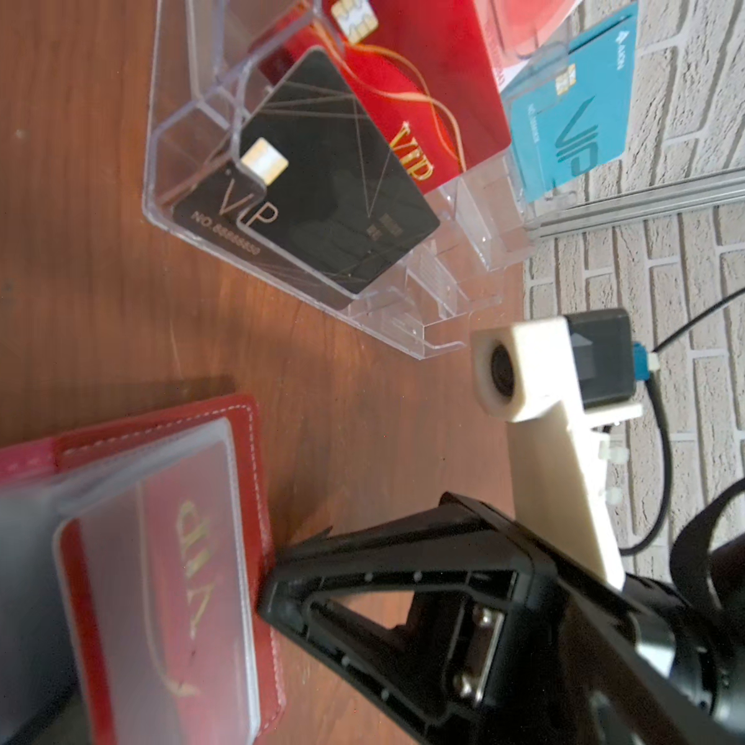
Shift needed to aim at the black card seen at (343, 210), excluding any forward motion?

0.2 inches to the left, then 3.0 inches up

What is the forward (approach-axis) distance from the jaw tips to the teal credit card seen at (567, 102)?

about 6.4 inches

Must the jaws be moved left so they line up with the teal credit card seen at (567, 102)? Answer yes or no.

no

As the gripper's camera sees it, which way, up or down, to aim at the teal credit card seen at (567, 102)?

up

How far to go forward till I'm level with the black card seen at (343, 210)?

about 3.1 inches

